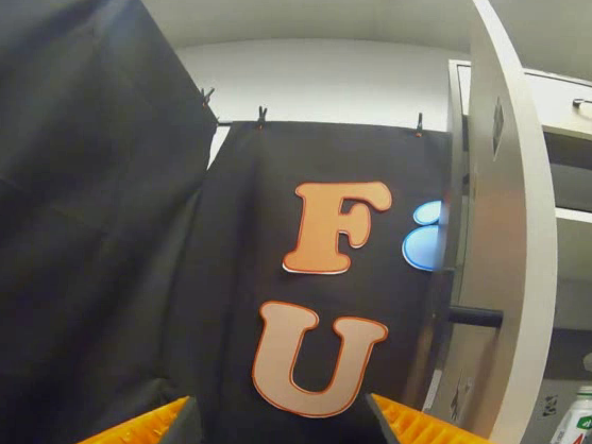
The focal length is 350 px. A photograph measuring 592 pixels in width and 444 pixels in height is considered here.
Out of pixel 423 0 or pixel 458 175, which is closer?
pixel 458 175

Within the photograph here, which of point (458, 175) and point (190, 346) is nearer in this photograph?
point (458, 175)

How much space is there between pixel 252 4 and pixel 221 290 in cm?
171.0

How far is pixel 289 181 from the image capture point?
0.987 metres

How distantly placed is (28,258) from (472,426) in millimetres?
613

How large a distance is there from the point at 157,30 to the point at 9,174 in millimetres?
550

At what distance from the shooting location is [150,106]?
28.07 inches

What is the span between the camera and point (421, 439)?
88 millimetres

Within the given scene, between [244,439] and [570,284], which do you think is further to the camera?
[244,439]

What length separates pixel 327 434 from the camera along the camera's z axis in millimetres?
677

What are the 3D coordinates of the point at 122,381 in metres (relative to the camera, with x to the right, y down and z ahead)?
(-0.394, 0.410, 0.621)

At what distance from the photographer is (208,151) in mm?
1044

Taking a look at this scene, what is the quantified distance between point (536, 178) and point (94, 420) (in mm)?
838

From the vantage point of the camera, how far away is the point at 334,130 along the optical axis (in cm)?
105.1

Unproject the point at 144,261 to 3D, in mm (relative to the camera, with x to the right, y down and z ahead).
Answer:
(-354, 103, 731)

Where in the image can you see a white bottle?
(577,422)

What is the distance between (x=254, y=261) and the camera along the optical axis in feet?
2.956

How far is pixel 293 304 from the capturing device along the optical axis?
824mm
